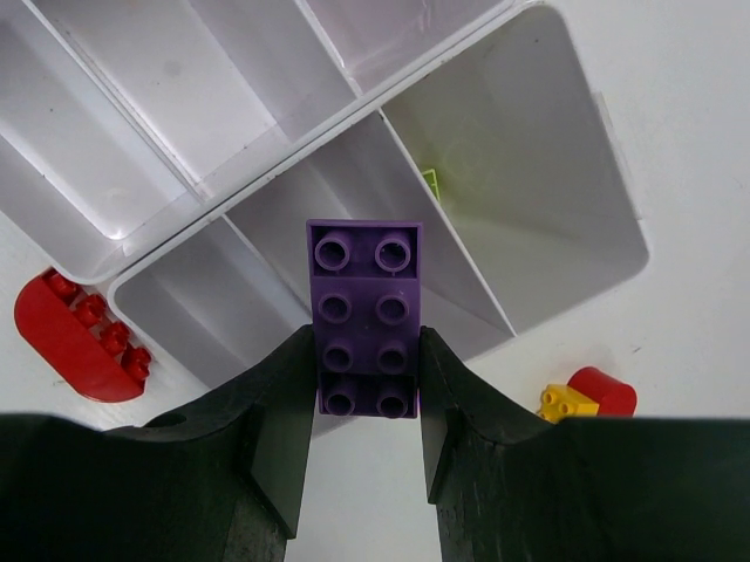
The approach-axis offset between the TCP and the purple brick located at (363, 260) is 7mm.
